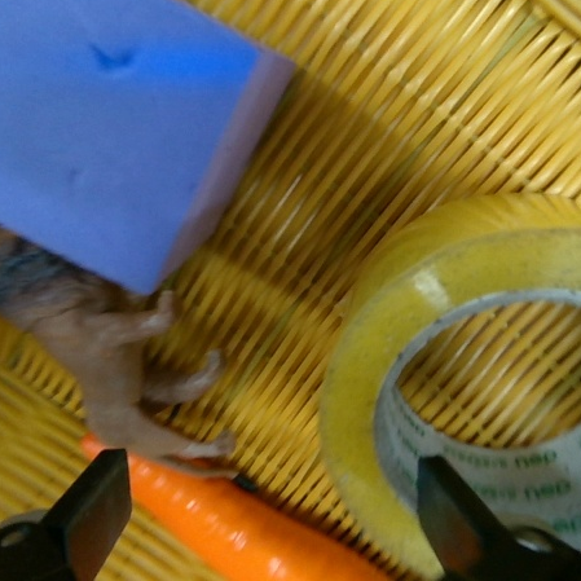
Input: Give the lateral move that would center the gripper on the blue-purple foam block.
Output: Left 3.6 centimeters
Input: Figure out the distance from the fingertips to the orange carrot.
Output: About 4.4 centimeters
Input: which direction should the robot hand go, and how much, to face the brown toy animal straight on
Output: Left 5.2 centimeters; up 3.9 centimeters
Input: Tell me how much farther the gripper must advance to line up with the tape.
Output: About 0.8 centimeters
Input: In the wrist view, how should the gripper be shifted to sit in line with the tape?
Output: Right 8.5 centimeters; up 1.9 centimeters
